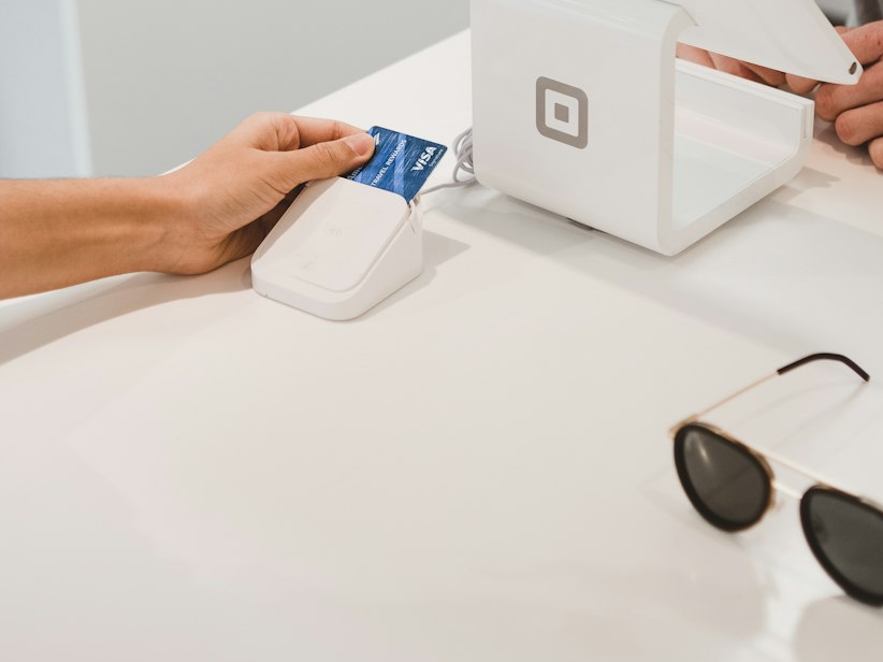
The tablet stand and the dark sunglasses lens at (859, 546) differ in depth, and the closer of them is the dark sunglasses lens.
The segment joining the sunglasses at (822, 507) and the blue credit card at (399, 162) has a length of 1 foot.
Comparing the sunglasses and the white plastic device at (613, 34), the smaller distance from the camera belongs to the sunglasses.
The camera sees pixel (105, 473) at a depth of 4 feet.
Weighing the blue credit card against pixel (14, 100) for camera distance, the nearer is the blue credit card.
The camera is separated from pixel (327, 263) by 4 feet.
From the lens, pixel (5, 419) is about 4 feet away.
